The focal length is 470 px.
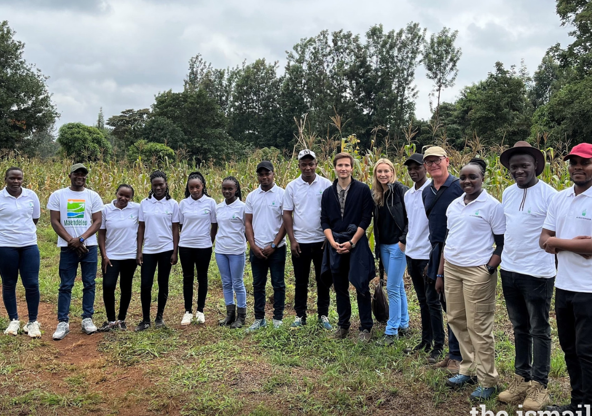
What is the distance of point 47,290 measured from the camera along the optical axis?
7.11 m

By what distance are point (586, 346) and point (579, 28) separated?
28.2 metres

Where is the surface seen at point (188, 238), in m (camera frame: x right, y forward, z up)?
(-1.25, 5.41, -0.36)

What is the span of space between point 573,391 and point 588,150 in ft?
5.57

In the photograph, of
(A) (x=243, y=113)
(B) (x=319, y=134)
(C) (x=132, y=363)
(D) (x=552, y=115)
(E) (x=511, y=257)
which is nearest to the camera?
(E) (x=511, y=257)

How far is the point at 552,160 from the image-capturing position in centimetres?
924

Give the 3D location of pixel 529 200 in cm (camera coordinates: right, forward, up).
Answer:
(171, 343, 5)

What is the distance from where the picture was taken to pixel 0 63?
84.7 feet

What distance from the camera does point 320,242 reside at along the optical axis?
516 cm

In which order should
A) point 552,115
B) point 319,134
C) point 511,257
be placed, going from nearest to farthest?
point 511,257
point 552,115
point 319,134

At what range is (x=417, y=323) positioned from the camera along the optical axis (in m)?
5.73

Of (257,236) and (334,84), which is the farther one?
(334,84)

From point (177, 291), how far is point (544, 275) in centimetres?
539

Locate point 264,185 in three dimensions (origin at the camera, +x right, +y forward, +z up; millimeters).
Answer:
(-357, 5322, 262)

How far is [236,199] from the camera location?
5.53 metres

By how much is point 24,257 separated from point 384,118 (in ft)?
100.0

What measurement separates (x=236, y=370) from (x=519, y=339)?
241cm

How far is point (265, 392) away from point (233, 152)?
84.7 feet

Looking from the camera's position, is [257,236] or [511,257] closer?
[511,257]

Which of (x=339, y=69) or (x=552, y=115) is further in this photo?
(x=339, y=69)

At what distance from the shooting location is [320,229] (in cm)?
515

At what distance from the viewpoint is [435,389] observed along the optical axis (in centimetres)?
385

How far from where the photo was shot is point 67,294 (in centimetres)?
520
